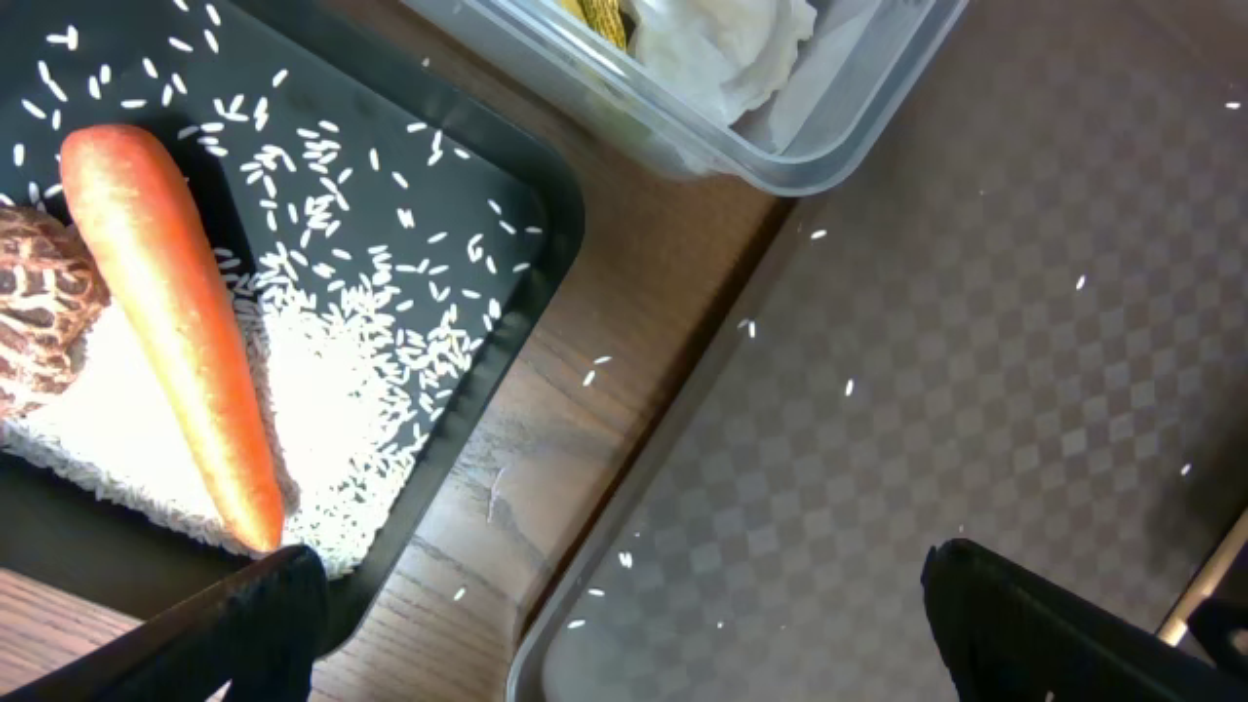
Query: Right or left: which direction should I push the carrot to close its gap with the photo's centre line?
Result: Right
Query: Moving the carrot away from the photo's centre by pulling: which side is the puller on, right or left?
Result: Left
